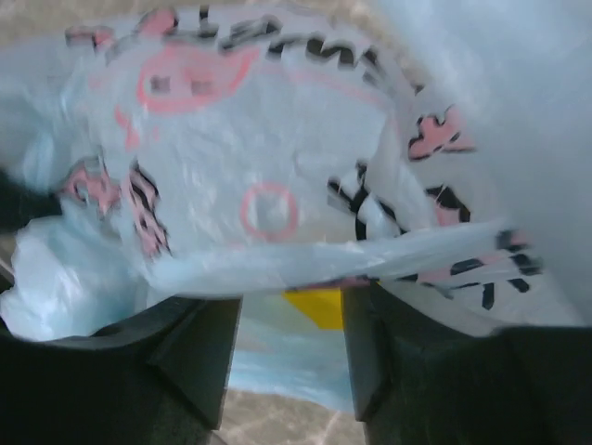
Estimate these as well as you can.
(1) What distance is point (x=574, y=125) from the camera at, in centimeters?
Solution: 21 cm
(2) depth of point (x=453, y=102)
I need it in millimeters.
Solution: 229 mm
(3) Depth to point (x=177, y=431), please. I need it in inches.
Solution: 3 in
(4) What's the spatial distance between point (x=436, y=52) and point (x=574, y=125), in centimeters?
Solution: 9 cm
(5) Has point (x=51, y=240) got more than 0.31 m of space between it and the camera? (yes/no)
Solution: No
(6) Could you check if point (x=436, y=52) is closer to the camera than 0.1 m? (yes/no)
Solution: No
